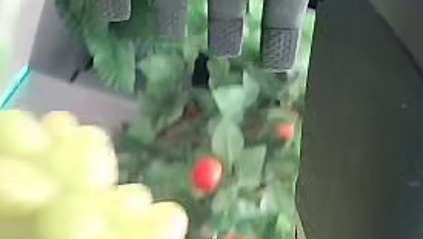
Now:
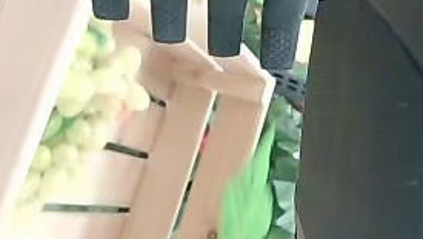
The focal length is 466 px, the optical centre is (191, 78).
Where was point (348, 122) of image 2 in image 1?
on the gripper
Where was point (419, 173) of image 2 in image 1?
on the gripper
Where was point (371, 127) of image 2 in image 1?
on the gripper
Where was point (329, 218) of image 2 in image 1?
on the gripper
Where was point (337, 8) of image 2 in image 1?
on the gripper
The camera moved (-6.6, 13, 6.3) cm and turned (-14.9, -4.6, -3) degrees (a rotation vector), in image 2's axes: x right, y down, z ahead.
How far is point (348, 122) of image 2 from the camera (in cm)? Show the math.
In image 1: it moves with the camera, so can't triangulate
Depth by eye ≈ 7.5 cm
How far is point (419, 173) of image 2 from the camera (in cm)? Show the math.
In image 1: it moves with the camera, so can't triangulate
Depth by eye ≈ 6.2 cm
